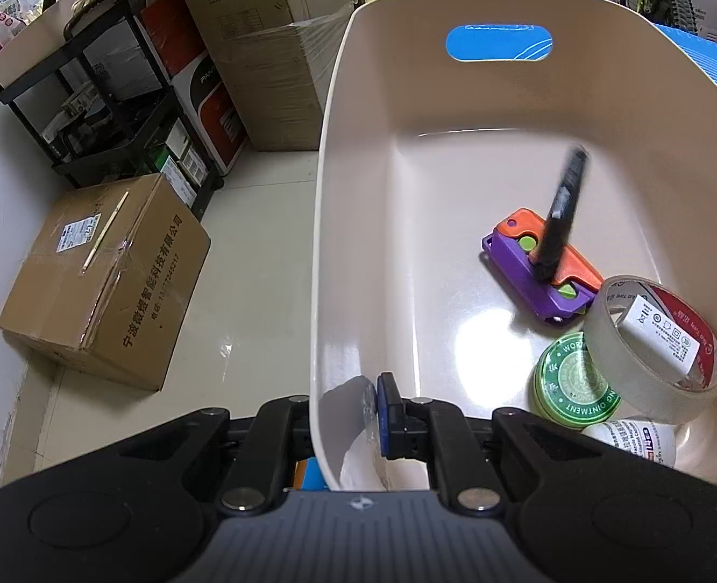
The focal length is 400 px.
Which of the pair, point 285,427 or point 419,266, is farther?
point 419,266

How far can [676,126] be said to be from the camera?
0.177m

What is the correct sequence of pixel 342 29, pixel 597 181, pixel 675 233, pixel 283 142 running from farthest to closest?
pixel 283 142 > pixel 342 29 > pixel 597 181 > pixel 675 233

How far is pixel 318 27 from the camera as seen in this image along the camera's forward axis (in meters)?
0.760

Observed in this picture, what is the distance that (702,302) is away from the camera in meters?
0.175

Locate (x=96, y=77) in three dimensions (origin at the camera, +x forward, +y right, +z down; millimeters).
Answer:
(544, -485, -393)

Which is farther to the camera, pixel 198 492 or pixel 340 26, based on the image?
pixel 340 26

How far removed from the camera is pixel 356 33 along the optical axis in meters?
0.200

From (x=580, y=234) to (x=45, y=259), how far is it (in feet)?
3.189

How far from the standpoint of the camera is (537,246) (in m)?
0.210

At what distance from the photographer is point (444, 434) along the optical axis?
0.084 meters

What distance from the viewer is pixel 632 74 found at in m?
0.201

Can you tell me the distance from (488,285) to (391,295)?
0.059 m

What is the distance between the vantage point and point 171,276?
2.535ft

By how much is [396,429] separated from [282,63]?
898mm

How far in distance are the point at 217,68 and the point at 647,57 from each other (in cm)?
92.1

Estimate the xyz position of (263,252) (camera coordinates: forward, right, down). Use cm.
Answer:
(87.0, -21.0, -8.6)

